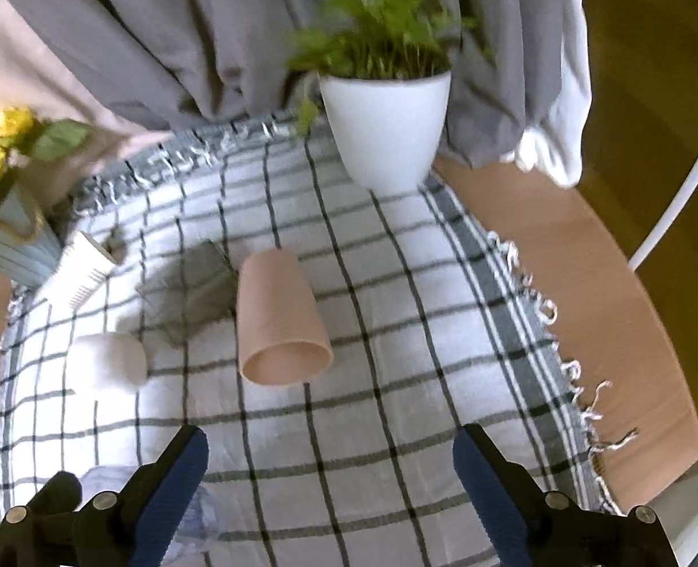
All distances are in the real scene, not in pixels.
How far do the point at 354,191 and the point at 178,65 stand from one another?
30.3cm

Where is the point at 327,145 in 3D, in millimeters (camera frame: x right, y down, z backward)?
(-29, -199, -479)

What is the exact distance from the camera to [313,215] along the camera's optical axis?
15.89 inches

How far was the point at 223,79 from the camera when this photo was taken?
0.41 m

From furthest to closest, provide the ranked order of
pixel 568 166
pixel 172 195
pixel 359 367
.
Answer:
pixel 172 195
pixel 568 166
pixel 359 367

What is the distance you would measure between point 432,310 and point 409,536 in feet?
0.66

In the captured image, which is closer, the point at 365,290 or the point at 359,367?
the point at 359,367

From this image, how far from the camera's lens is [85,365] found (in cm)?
24.9

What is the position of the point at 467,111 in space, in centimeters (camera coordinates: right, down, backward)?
(15.7, -23.3, -40.9)

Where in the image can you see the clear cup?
(197, 510)

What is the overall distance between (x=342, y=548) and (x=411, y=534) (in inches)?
2.13

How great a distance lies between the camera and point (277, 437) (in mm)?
267

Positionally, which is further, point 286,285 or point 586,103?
point 586,103

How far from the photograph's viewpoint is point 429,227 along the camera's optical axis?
1.243 ft

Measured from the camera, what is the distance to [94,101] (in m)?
0.40

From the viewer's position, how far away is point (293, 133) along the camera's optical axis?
492 millimetres

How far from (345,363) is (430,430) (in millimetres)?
93

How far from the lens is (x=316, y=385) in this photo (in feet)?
0.95
